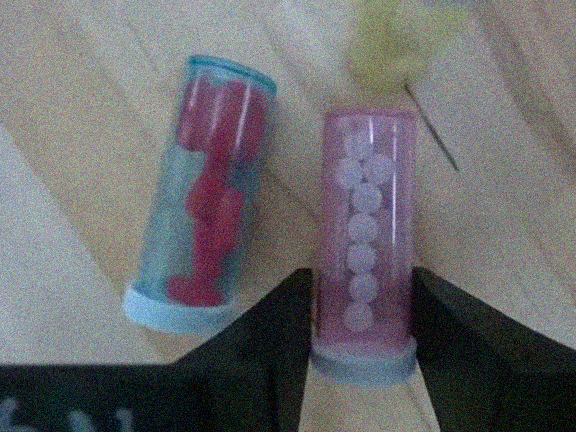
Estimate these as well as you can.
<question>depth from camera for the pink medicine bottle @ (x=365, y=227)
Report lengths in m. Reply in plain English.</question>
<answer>0.088 metres.</answer>
